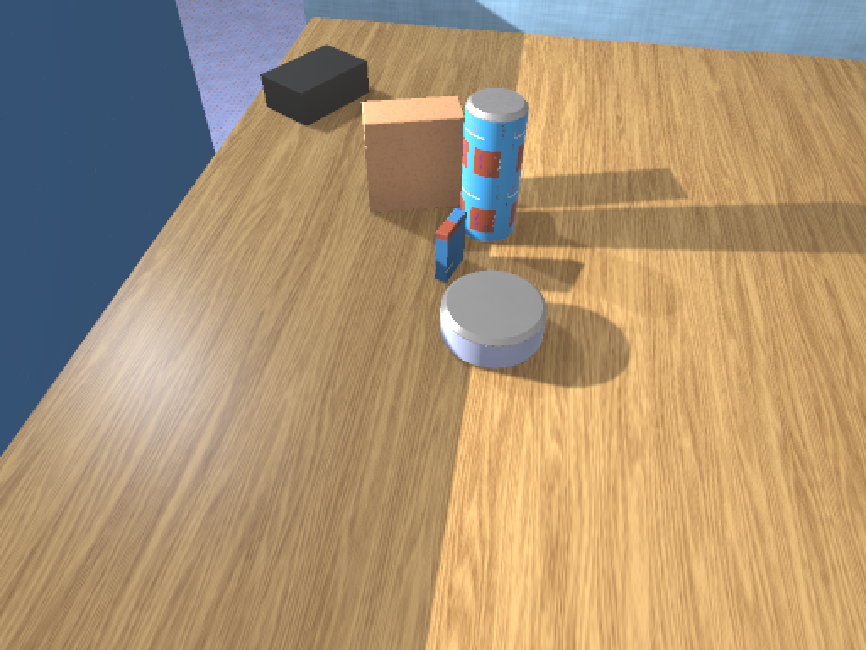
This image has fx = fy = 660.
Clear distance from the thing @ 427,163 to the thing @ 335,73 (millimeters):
146
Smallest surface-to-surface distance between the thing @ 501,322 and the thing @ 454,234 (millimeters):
27
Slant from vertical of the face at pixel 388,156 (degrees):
0
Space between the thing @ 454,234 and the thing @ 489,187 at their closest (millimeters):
24
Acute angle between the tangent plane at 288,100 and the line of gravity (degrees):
0
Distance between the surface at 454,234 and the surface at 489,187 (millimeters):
56
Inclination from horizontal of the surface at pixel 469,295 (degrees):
0
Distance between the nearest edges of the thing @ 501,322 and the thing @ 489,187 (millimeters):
70
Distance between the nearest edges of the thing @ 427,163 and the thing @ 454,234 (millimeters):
73
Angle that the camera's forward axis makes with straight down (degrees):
43
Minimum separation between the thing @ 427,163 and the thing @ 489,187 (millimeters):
16
